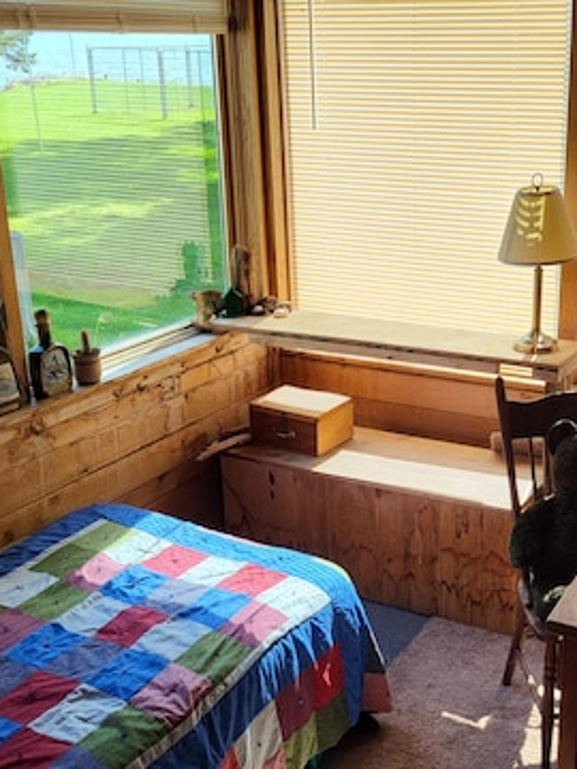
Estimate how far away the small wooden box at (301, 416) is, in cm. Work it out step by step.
Endpoints: (248, 410), (353, 427)
Actual size ~ 38.1 cm
Size in pixels = sqrt((353 - 248)**2 + (427 - 410)**2) = 106 px
Focal length ~ 960 px
Distance = focal length * actual size / size in pixels = 960 * 38.1 / 106 = 345.1 cm
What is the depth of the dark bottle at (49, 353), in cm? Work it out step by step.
Endpoints: (41, 308), (52, 397)
Actual size ~ 26.2 cm
Size in pixels = sqrt((52 - 41)**2 + (397 - 308)**2) = 90 px
Distance = focal length * actual size / size in pixels = 960 * 26.2 / 90 = 279.5 cm
